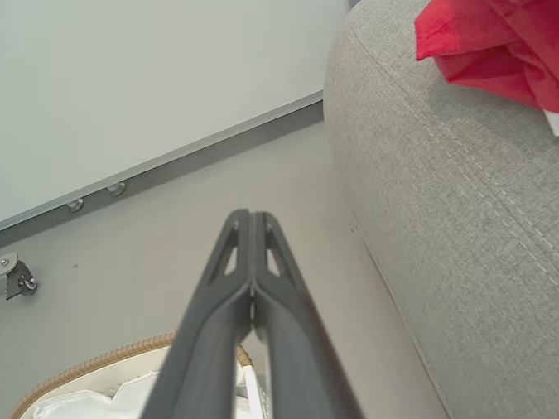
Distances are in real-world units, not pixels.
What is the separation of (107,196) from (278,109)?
45.2 centimetres

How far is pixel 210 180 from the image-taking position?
840mm

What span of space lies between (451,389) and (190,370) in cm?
27.4

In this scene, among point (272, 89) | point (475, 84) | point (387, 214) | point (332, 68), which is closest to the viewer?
point (475, 84)

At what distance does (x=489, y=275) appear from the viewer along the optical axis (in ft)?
0.70

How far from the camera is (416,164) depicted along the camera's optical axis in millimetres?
270

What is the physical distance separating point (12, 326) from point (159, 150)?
17.92 inches

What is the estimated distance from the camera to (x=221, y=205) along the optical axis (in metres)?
0.78

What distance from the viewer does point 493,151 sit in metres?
0.23

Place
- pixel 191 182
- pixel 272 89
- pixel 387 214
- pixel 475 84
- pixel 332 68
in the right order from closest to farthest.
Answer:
pixel 475 84 < pixel 387 214 < pixel 332 68 < pixel 272 89 < pixel 191 182

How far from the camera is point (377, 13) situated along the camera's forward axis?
35.6cm

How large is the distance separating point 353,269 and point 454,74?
40.7 centimetres

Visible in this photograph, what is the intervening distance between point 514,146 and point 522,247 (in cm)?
5.4

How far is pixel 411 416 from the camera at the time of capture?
46.3 centimetres

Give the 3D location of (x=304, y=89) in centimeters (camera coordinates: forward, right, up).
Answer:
(76.8, 4.4, 22.1)

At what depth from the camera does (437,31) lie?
21.9 centimetres

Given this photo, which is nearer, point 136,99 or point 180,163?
point 136,99

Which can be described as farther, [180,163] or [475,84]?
[180,163]

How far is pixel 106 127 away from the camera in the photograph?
0.74m

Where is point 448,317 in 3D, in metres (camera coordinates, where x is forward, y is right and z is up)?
(0.251, 0.100, -0.064)

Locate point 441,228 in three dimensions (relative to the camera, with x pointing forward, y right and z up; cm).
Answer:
(24.5, 9.3, -1.1)

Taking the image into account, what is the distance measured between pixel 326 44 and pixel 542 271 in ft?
1.98
